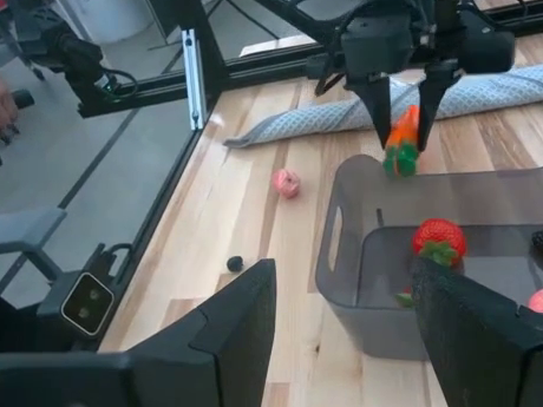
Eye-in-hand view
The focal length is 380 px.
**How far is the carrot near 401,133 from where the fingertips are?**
28.3 cm.

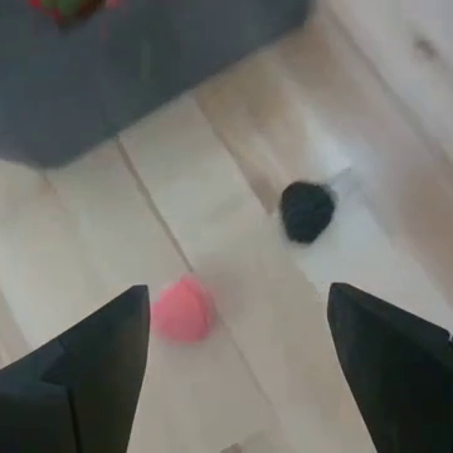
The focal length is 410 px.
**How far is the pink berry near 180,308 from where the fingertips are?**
6.7 cm.

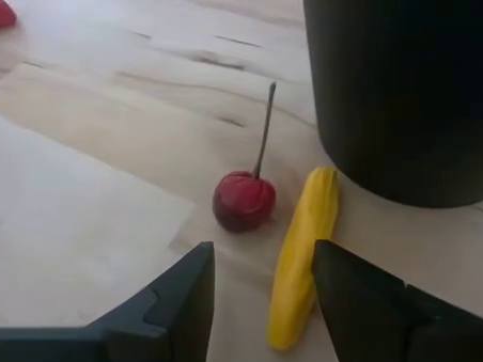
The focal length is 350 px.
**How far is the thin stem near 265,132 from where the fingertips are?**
6.3 cm.

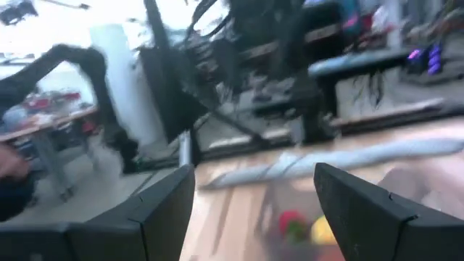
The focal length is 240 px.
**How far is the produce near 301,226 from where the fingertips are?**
25.6 cm.

